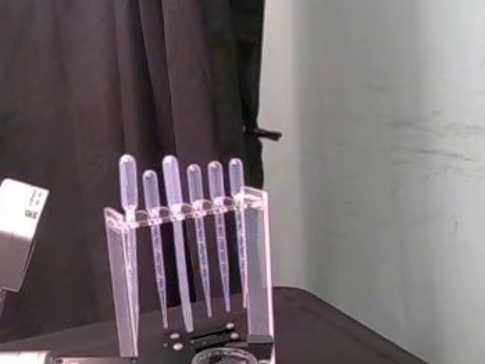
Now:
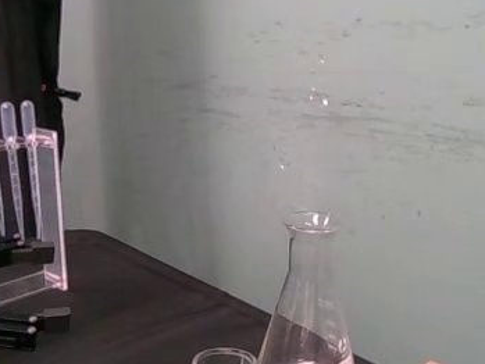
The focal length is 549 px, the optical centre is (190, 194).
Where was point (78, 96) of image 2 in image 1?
[278, 136]
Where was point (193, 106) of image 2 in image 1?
[411, 146]
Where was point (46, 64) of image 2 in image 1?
[247, 105]
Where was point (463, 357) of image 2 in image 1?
out of view
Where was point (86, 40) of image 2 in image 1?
[286, 77]
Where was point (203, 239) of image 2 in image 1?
[422, 298]
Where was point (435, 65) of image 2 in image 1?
out of view
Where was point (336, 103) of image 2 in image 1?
out of view
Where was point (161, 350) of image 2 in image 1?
out of view
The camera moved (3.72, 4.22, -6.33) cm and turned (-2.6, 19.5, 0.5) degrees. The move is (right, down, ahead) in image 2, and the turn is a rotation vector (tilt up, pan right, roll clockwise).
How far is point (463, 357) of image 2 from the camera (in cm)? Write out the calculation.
Match in image 1: out of view, so can't triangulate
Estimated depth ≈ 70.2 cm
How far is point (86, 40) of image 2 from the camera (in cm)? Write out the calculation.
Match in image 1: (286, 77)
Lens distortion: small
With the camera's turn undone = (286, 77) rotated by (2.6, -19.5, -0.5) degrees = (96, 51)
Disparity in y = 51 - 40 = 11 px
Pixels from centre = 51 - 194 = -143 px
Depth = (focal length × move down - pixels from centre × move ahead) / disparity = (549 × 4.22 - (-143) × (-6.33)) / 11 = (2316.78 - 905.19) / 11 = 1411.59 / 11 = 128.3 cm
